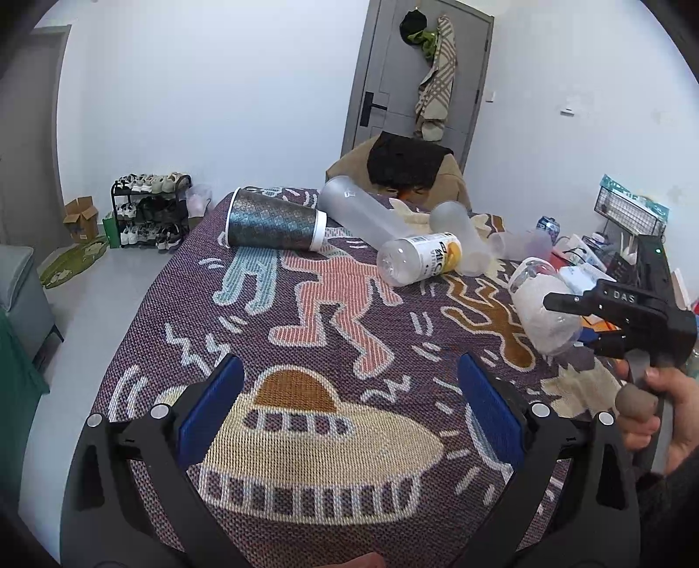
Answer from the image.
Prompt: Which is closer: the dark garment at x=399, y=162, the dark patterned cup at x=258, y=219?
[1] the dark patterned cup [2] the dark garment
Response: 1

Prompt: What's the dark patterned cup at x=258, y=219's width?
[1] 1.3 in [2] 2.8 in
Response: 2

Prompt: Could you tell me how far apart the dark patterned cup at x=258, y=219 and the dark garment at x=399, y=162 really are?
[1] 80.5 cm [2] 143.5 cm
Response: 1

